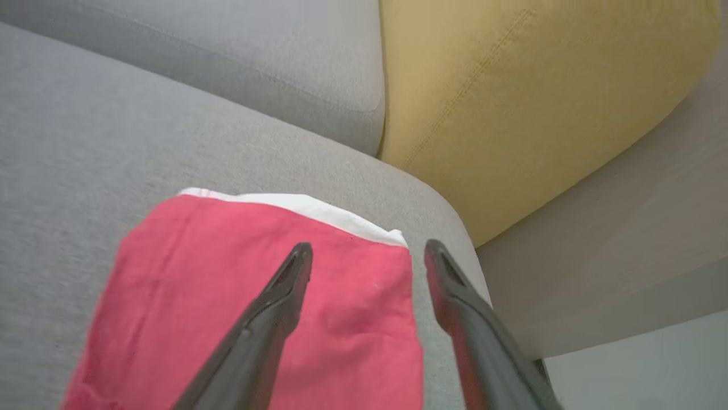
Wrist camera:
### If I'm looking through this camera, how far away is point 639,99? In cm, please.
It's about 33.1 cm away.

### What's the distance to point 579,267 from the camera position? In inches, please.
18.2 in, roughly.

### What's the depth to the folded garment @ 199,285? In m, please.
Depth: 0.167 m.

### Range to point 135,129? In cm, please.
The depth is 20.9 cm.

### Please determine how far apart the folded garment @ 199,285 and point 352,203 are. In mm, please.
That's roughly 149 mm.

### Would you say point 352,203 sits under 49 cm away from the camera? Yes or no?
yes

